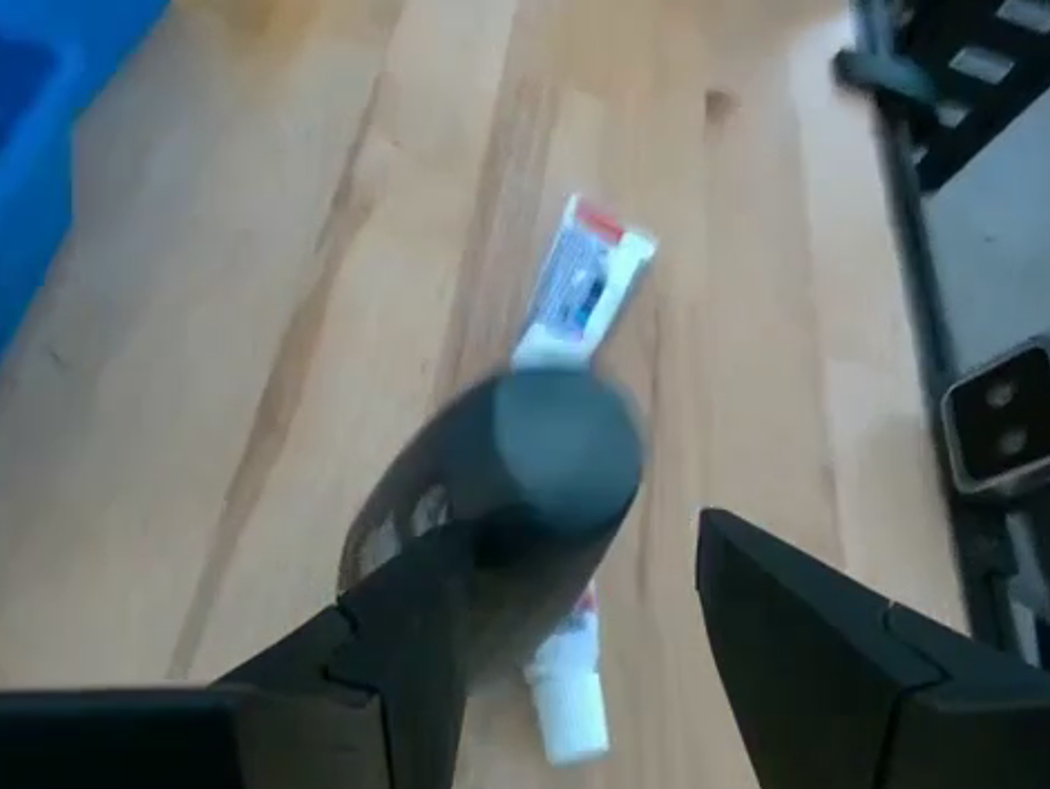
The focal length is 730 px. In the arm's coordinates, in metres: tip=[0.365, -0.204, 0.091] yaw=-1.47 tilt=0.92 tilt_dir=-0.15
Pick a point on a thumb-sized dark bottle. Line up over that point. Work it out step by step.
Thumb-sized dark bottle: at (521, 466)
Spot straight below the gripper: (582, 535)
Error right in the image ≈ -0.014 m
Error up in the image ≈ 0.002 m
Image right, in the arm's axes = (cos(yaw), sin(yaw)) = (cos(-1.47), sin(-1.47)) = (0.101, -0.995)
Image up, in the arm's axes = (-sin(yaw), cos(yaw)) = (0.995, 0.101)
Move = error right × image right + error up × image up = -0.014 × (0.101, -0.995) + 0.002 × (0.995, 0.101) = (0.001, 0.014) m
New position = tip + move = (0.365, -0.204) + (0.001, 0.014) = (0.366, -0.190) m
Length of the move = √(0.001² + 0.014²) = 0.014 m
Lined up already (within 0.02 m)? 0.014 < 0.02, so yes
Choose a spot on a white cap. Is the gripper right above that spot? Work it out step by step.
White cap: at (566, 691)
Spot straight below the gripper: (582, 535)
Error right in the image ≈ 0.026 m, ignoring height (the point only appears left of the landing spot because of the viewpoint)
Error up in the image ≈ -0.010 m
Image right, in the arm's axes = (cos(yaw), sin(yaw)) = (cos(-1.47), sin(-1.47)) = (0.101, -0.995)
Image up, in the arm's axes = (-sin(yaw), cos(yaw)) = (0.995, 0.101)
Move = error right × image right + error up × image up = 0.026 × (0.101, -0.995) + (-0.010) × (0.995, 0.101) = (-0.007, -0.027) m
New position = tip + move = (0.365, -0.204) + (-0.007, -0.027) = (0.358, -0.231) m
Length of the move = √((-0.007)² + (-0.027)²) = 0.028 m
Lined up (within 0.02 m)? 0.028 ≥ 0.02, so no
